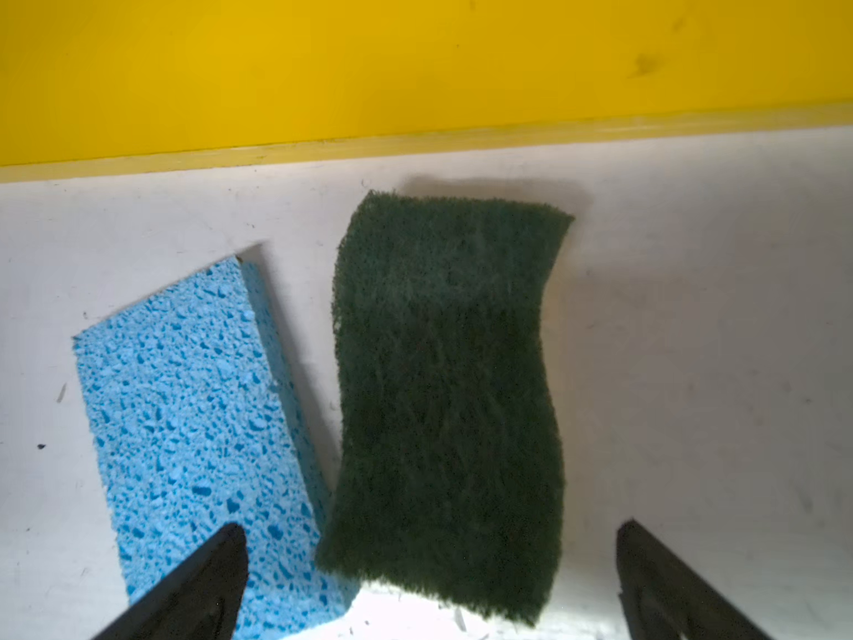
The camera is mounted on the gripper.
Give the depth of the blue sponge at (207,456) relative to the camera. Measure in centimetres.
around 12.9 centimetres
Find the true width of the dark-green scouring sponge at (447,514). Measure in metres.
around 0.062 metres
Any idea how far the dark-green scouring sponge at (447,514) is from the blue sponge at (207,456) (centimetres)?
around 8.6 centimetres
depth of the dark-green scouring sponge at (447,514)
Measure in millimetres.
around 106 millimetres
